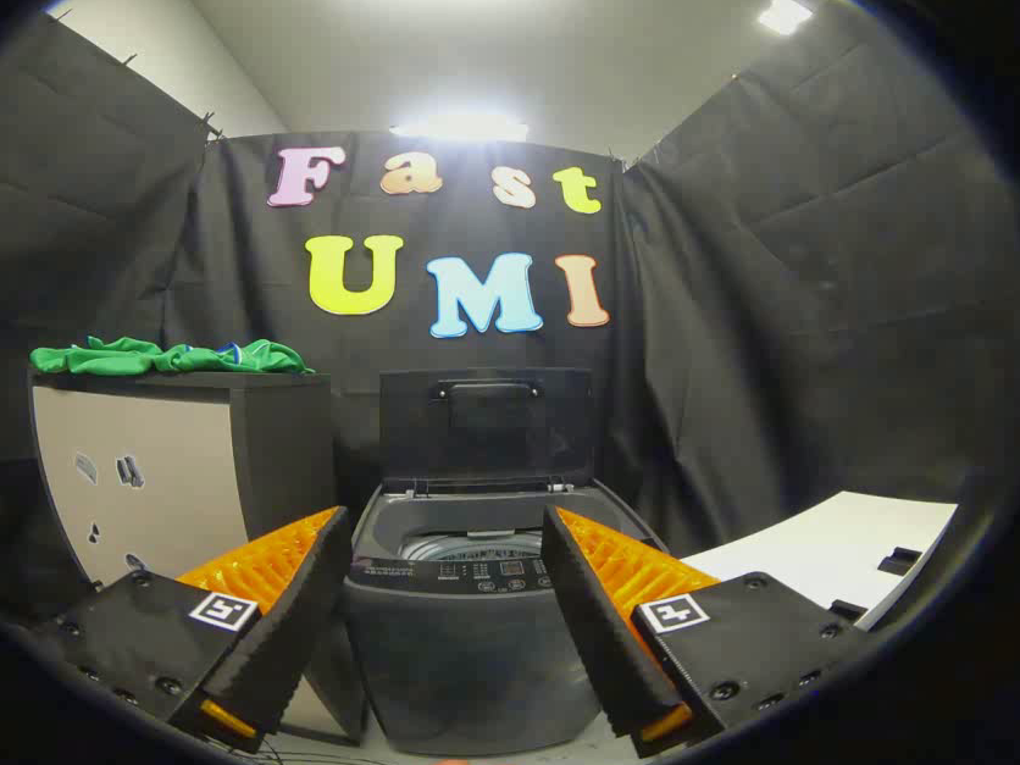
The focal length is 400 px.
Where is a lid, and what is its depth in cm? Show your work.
Position in the image: (488, 428)
Edges: (381, 430), (594, 430)
Size in the image = 594 - 381 = 213 px
True size ≈ 35.1 cm
Distance from the camera = focal length × true size / size in the image = 400 × 35.1 / 213 = 65.9 cm
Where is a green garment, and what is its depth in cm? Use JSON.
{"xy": [184, 359], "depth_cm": 31.9}
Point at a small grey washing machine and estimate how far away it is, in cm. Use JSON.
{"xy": [439, 624], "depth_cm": 28.5}
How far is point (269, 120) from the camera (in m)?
2.144
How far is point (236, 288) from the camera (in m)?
1.102
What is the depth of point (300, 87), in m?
2.024
